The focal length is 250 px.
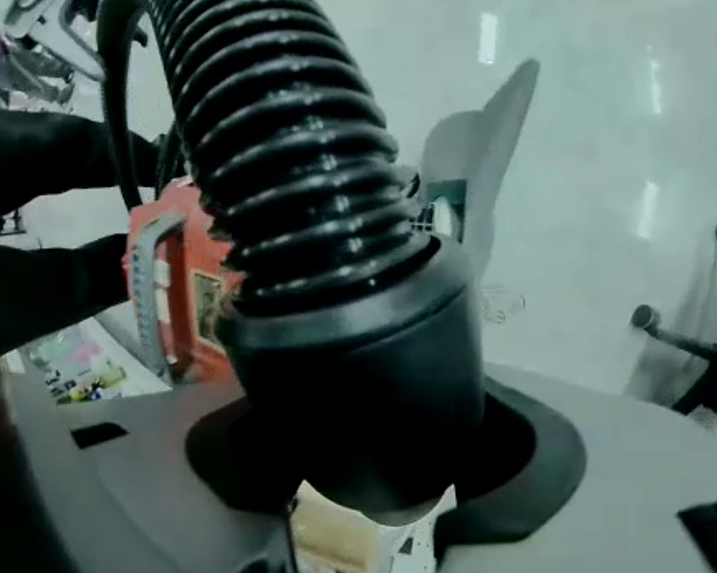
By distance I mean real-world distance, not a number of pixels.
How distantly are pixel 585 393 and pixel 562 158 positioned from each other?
625mm

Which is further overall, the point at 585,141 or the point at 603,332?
the point at 603,332

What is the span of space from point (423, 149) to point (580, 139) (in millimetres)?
386

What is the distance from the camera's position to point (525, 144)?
43.0cm

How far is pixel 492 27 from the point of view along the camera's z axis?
14.09 inches

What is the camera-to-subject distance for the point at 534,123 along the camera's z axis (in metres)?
0.408

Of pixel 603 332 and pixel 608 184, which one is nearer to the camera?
pixel 608 184

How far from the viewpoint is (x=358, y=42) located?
46.6 centimetres

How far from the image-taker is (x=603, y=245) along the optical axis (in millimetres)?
429

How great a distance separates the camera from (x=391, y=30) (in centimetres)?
43.4

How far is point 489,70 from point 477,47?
2.85 inches

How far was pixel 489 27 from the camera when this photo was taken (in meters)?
0.360

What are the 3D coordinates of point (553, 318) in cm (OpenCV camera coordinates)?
(46.2, 9.6, 50.8)

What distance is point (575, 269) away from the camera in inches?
18.28

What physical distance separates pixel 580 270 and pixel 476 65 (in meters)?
0.556

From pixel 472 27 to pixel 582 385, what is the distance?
98.6 centimetres

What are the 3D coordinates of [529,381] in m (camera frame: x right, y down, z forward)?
(0.429, 0.264, 0.564)

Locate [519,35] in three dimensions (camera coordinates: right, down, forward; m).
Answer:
(0.386, -0.596, 0.345)

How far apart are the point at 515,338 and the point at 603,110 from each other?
2.006 ft

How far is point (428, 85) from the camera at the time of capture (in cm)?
45.5
